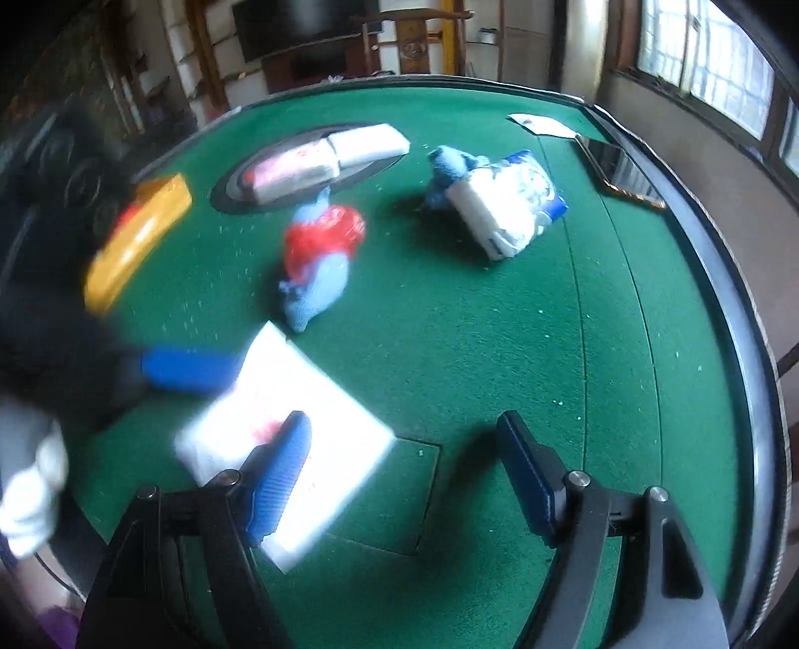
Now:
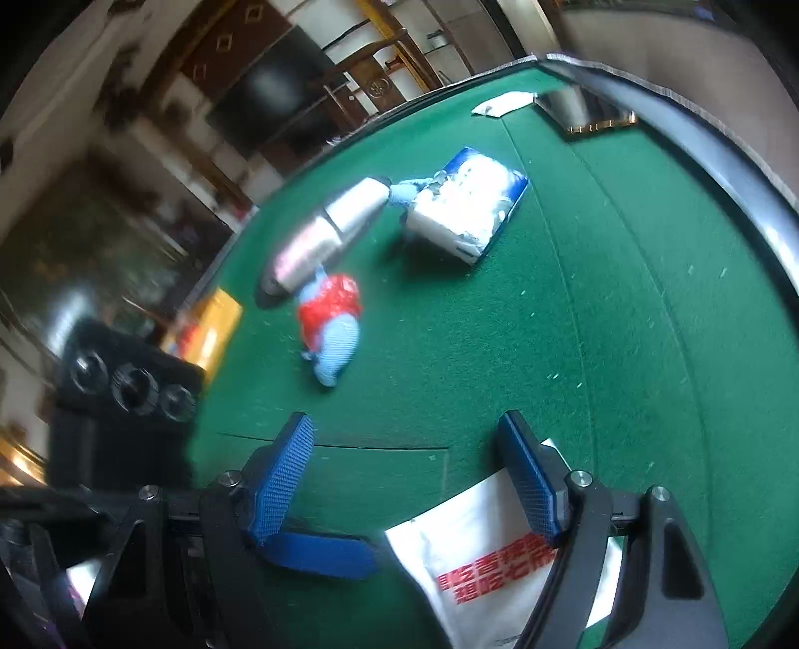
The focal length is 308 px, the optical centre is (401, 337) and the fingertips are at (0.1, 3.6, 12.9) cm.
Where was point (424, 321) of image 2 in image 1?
[431, 298]
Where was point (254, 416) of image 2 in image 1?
[182, 336]
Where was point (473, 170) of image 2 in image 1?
[529, 174]
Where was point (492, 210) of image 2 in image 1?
[535, 220]
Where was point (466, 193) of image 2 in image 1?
[520, 193]
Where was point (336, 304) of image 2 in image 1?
[339, 240]
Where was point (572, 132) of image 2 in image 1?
[607, 186]
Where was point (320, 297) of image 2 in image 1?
[323, 224]
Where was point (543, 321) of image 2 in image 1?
[556, 346]
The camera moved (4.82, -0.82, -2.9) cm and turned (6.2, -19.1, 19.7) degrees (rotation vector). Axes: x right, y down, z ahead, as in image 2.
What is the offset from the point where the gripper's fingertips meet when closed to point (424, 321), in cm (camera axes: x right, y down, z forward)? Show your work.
Same point in image 1: (431, 298)
Lens distortion: small
Corrected for the turn = (431, 298) rotated by (-6.2, 19.1, -19.7) degrees = (528, 302)
Disparity in x = 528 - 424 = 104 px
Pixels from centre = 528 - 401 = 127 px
Depth = (focal length * move right - pixels from centre * move ahead) / disparity = (308 * 4.82 - 127 * (-2.9)) / 104 = (1484.56 - (-368.3)) / 104 = 1852.86 / 104 = 17.8 cm
Right of the camera = (x - centre x) * depth / focal length = (424 - 401) * 17.8 / 308 = 1.3 cm
Down from the camera = (y - centre y) * depth / focal length = (321 - 337) * 17.8 / 308 = -0.9 cm
From the fingertips = (right, down, depth) - fingertips = (1.3, -0.9, 17.8) - (0.1, 3.6, 12.9) = (1.2, -4.5, 4.9) cm
If I closed now, would that point be between the fingertips? no
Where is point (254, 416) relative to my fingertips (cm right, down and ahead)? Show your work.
Same point in image 1: (182, 336)
Lens distortion: too large to triangulate
Depth: about 22.8 cm
Right of the camera: about -12.1 cm
Down from the camera: about 6.5 cm
From the fingertips = (right, down, depth) - fingertips = (-12.1, 6.5, 22.8) - (0.1, 3.6, 12.9) = (-12.2, 2.9, 9.9) cm
If I closed now, would that point be between the fingertips? no
